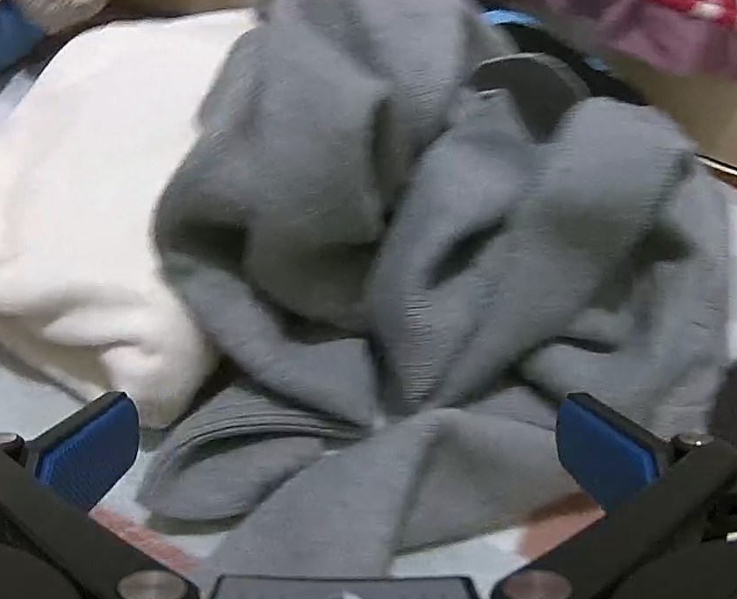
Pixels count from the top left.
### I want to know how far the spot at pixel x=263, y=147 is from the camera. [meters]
0.272 m

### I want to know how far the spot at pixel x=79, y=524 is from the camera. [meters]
0.073 m

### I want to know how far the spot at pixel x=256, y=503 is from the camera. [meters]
0.309 m

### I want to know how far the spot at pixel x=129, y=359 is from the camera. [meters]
0.299 m

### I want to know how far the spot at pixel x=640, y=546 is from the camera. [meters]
0.070 m

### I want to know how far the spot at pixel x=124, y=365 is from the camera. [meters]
0.299 m

